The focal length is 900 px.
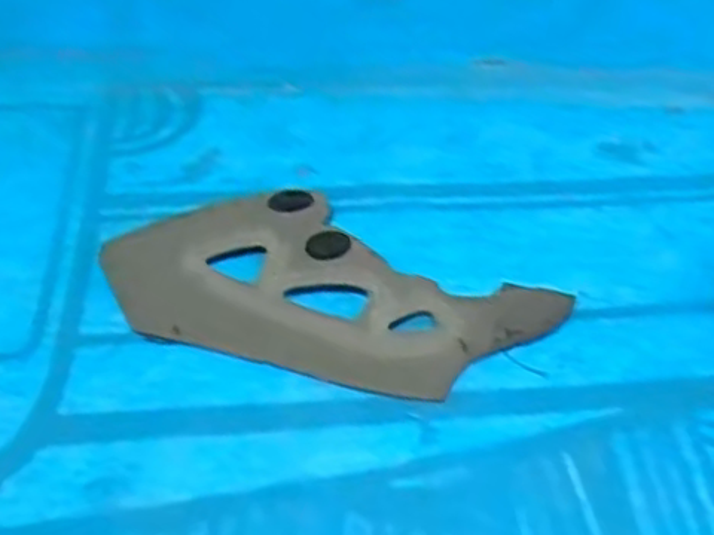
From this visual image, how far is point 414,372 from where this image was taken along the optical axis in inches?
15.62

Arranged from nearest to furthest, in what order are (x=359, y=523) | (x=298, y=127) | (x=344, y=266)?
1. (x=359, y=523)
2. (x=344, y=266)
3. (x=298, y=127)

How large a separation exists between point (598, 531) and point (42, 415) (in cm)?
22.9

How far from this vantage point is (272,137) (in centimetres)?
54.1

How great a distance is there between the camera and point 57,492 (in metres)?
0.345

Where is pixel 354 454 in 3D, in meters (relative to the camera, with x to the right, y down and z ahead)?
(-0.001, 0.076, 0.363)

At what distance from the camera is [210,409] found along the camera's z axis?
0.379 metres

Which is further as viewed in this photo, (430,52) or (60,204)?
(430,52)

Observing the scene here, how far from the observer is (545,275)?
453 mm

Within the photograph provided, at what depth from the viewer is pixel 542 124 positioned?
22.05 inches

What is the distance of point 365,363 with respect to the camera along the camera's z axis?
40.0cm

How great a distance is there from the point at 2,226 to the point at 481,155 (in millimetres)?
270

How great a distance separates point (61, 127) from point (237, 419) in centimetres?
25.6

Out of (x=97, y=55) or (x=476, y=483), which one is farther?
(x=97, y=55)

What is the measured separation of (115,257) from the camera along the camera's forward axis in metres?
0.448

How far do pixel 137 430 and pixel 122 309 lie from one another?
0.075 m

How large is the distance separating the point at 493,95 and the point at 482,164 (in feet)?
0.254

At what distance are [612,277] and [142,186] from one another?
258mm

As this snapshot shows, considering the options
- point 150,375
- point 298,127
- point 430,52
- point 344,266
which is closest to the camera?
point 150,375

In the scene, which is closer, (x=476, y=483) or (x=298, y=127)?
(x=476, y=483)

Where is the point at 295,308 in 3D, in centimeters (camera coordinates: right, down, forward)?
(-2.9, 2.0, 42.7)

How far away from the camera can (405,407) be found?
0.383 metres

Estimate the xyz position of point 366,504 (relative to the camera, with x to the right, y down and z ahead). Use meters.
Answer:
(0.004, 0.092, 0.345)
